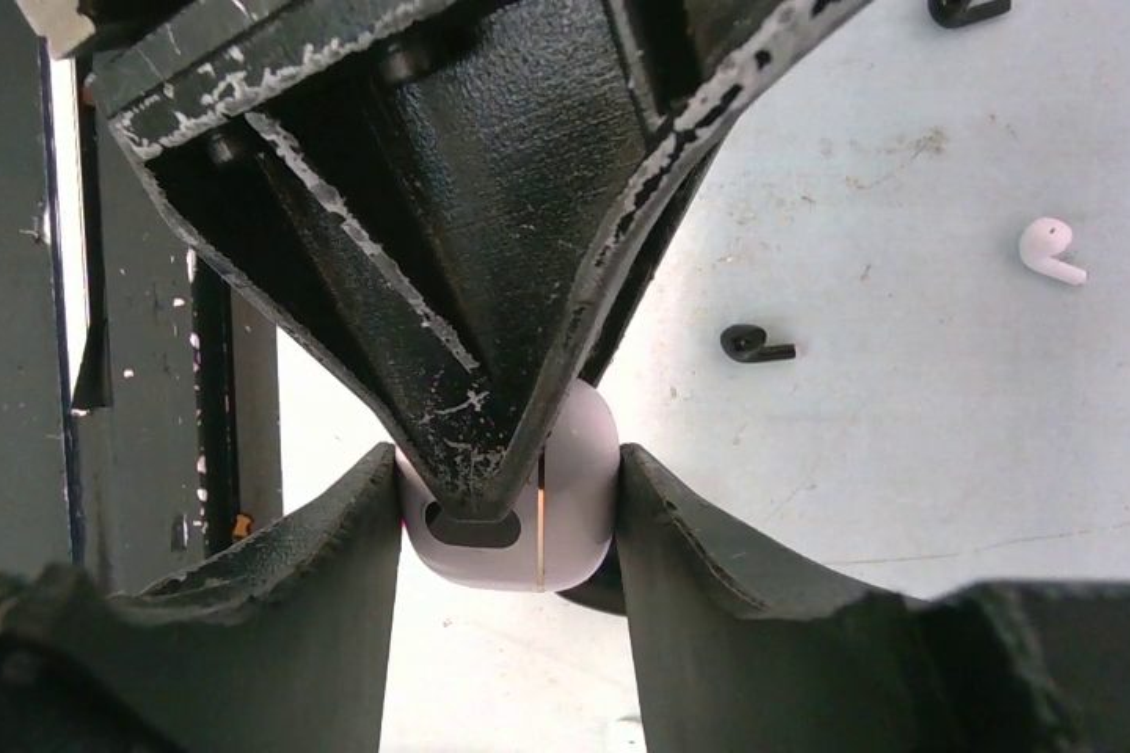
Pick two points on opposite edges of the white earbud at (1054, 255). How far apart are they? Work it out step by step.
Real span ≈ 2.0 cm
Endpoints: (1048, 274), (1066, 224)
Span in the image = √((1066 − 1048)² + (274 − 224)²) = 53 px
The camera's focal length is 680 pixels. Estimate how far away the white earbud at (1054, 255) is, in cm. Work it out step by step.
Depth = focal length × real span ÷ span in the image = 680 × 2.0 ÷ 53 = 25.7 cm
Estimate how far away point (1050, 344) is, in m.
0.268
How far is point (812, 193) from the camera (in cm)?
26.8
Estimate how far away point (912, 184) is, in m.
0.265
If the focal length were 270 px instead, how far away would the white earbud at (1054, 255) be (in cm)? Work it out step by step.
Depth = focal length × real span ÷ span in the image = 270 × 2.0 ÷ 53 = 10.2 cm
